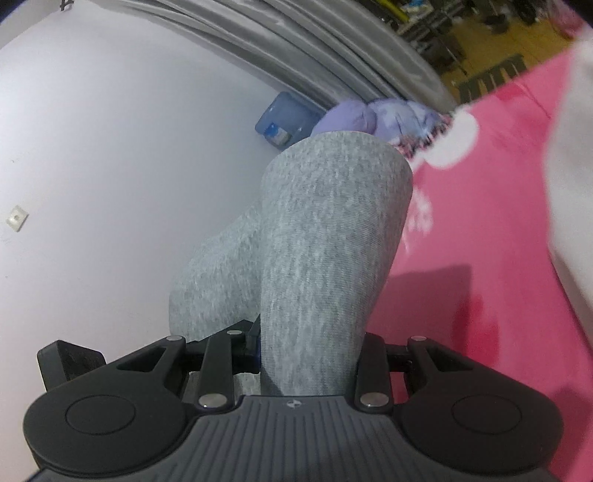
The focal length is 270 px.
So which is further, the pink flowered bedspread @ column 482, row 230 or point column 517, row 347?
[A] point column 517, row 347
[B] the pink flowered bedspread @ column 482, row 230
Answer:
[B]
Tell me how far into the scene point column 425, row 186 sits, measured from the camera.
[A] 0.311 metres
[B] 0.150 metres
Answer:
[A]
What's the as-the-crow-flies distance from point column 330, row 320 to point column 366, row 406?
[A] 0.018 metres
[B] 0.052 metres
[C] 0.090 metres
[D] 0.030 metres
Answer:
[D]
